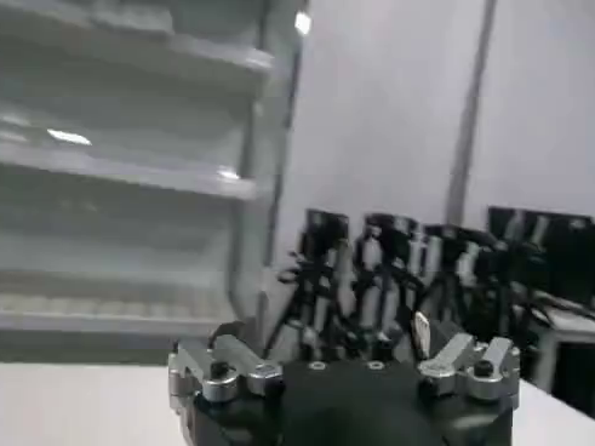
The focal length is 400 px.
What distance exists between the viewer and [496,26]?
194.3 centimetres

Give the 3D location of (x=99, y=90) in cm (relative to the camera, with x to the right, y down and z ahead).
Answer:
(-61.5, -41.4, 127.7)

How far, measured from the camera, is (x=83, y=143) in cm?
127.3

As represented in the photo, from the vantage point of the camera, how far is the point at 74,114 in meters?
1.26

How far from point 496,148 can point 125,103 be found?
1.73 m

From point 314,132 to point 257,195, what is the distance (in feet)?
2.28

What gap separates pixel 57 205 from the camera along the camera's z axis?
1.24m

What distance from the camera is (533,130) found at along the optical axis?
207.7cm

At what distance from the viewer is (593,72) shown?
7.060 feet

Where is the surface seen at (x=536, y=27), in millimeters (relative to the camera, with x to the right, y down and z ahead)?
(1239, -1014, 2015)

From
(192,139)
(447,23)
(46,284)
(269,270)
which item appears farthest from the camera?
(447,23)

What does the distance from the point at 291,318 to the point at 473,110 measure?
54.57 inches

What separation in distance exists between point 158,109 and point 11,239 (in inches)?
22.97

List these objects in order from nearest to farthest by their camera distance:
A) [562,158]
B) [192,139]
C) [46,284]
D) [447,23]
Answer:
1. [46,284]
2. [192,139]
3. [447,23]
4. [562,158]

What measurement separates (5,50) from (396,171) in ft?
4.88

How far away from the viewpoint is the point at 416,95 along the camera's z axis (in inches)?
72.84

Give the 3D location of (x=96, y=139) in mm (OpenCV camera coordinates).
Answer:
(-632, -261, 1287)

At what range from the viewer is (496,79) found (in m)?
1.98

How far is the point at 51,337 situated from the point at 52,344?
0.02 m

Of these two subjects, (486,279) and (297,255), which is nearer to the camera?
(297,255)

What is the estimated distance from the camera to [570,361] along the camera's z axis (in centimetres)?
166.7

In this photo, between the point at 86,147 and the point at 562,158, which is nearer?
the point at 86,147
